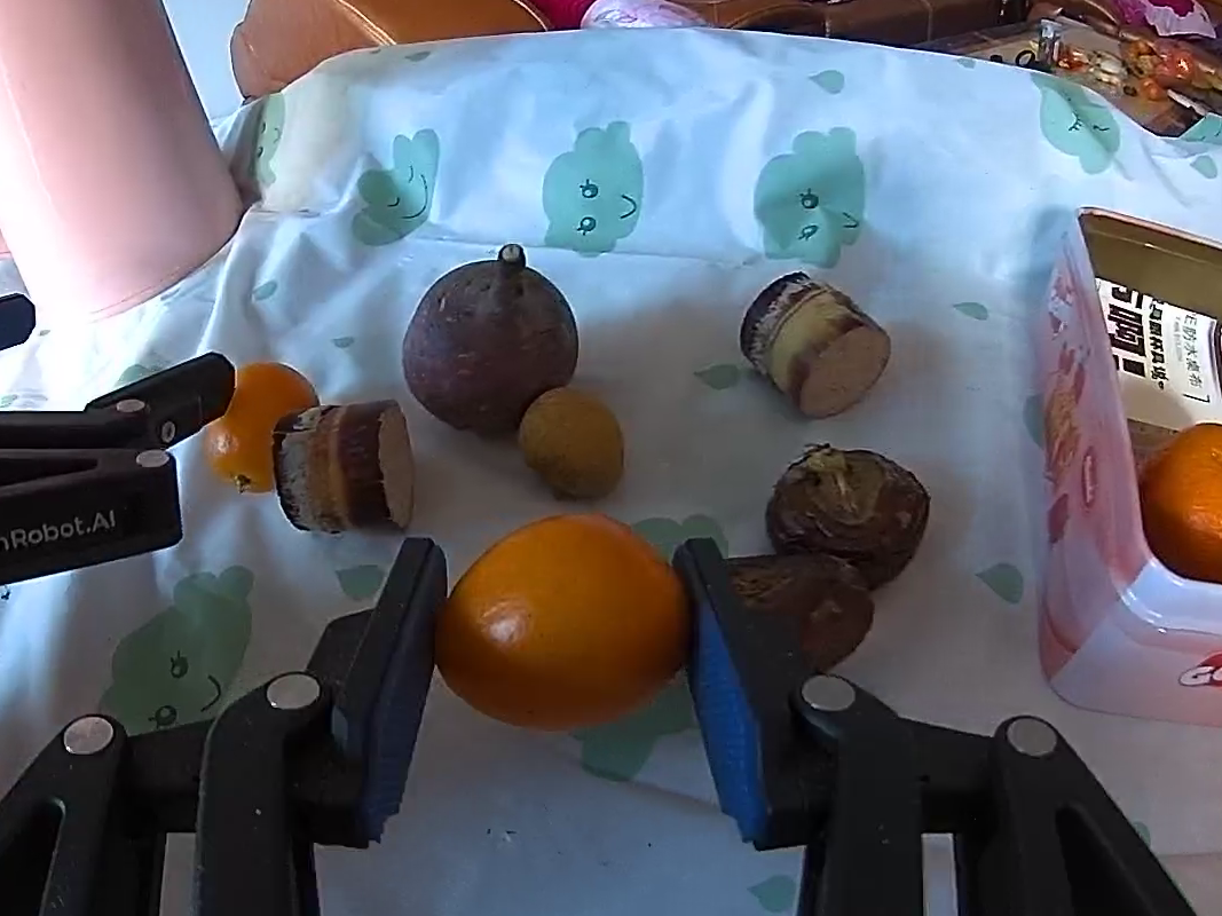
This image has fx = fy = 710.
Picture this frame reflected across its vertical center line. On which side of the pink kettle, right or left, does the orange seen at (567,624) land? -> left
To slide the pink kettle away from the centre of the photo, which side of it should you push on, right or left? -> right
Adding atmospheric haze in post, where far objects fade toward gray, which of the small yellow-brown fruit seen at (567,433) or the pink kettle would fade more toward gray? -> the pink kettle
Where would the pink box seen at (1133,639) land, top or bottom, once the image is given a quarter-turn counterclockwise? -> top
